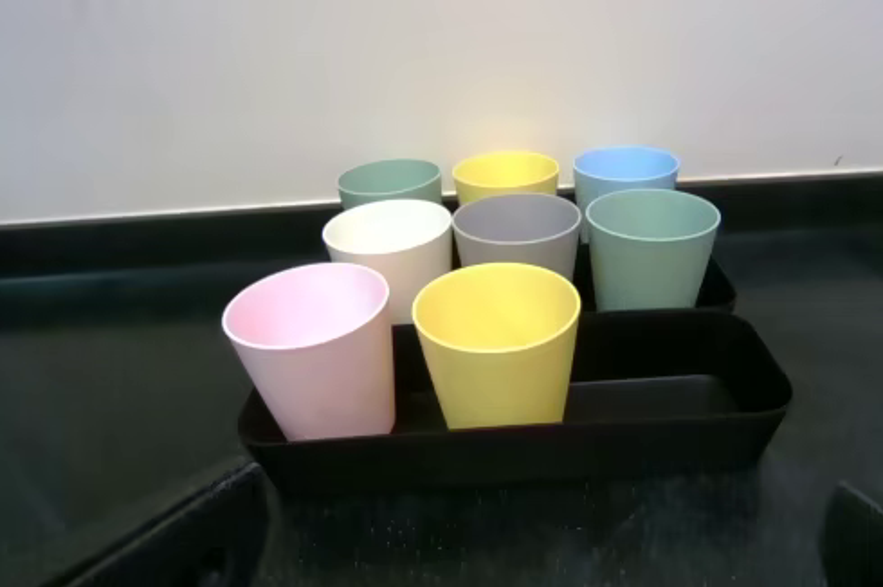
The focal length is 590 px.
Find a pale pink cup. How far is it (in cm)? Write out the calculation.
Pixel: (307, 317)
Edges: (302, 268), (314, 438)
Size in pixels = sqrt((314 - 302)^2 + (438 - 268)^2) = 170 px
True size: about 8.7 cm
Depth = focal length * true size / size in pixels = 590 * 8.7 / 170 = 30.2 cm
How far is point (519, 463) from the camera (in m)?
0.276
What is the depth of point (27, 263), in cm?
50.2
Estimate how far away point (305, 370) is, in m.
0.253
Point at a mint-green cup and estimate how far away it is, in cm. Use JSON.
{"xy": [656, 224], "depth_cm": 36.8}
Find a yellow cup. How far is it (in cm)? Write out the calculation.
Pixel: (496, 308)
Edges: (493, 263), (503, 423)
Size in pixels = sqrt((503 - 493)^2 + (423 - 263)^2) = 160 px
True size: about 8.0 cm
Depth = focal length * true size / size in pixels = 590 * 8.0 / 160 = 29.5 cm
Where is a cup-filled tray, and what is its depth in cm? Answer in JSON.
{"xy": [680, 386], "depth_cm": 34.5}
